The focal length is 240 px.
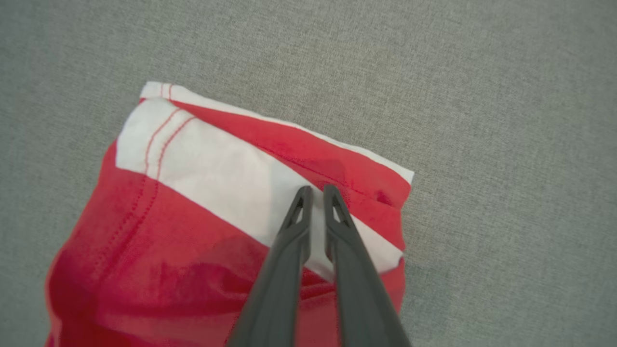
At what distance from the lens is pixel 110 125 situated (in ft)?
0.483

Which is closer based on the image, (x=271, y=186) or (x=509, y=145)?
(x=271, y=186)

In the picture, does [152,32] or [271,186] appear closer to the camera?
[271,186]

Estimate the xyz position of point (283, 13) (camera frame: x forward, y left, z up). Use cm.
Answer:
(15.1, 1.6, 10.4)

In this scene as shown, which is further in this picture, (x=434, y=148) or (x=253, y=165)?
(x=434, y=148)

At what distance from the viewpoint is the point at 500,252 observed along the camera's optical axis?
150mm

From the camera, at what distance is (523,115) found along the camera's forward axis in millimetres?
153

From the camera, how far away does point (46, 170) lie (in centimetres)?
14.8

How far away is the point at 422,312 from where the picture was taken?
14.9cm

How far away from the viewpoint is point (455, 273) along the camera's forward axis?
14.9 centimetres

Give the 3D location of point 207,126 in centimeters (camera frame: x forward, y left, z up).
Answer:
(10.0, 4.2, 2.0)

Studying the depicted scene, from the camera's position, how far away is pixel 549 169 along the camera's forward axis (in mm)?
152

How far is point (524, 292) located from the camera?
15.1cm

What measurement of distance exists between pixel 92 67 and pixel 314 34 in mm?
146

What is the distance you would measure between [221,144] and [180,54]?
92 millimetres

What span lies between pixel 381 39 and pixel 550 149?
13.6 cm

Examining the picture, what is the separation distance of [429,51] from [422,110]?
4.0 centimetres

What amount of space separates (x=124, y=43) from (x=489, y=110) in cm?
24.2

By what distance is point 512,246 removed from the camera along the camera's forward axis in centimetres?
15.0

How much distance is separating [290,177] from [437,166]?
0.101 metres

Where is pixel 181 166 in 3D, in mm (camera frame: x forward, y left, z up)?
(99, 53, 3)
